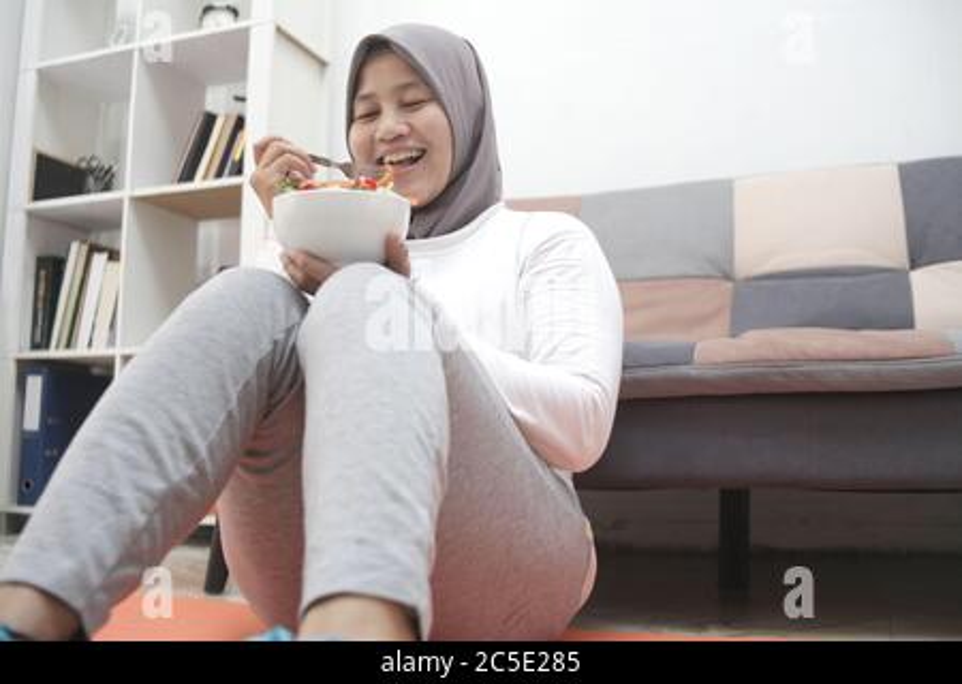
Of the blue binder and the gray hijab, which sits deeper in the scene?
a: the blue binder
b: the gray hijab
a: the blue binder
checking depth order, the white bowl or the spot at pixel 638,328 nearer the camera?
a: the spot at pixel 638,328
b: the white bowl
b: the white bowl
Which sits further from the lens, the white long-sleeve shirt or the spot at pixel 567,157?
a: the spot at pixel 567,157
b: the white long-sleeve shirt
a: the spot at pixel 567,157
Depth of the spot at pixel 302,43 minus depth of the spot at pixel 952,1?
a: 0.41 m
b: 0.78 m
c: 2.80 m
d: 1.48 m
a: 0.41 m
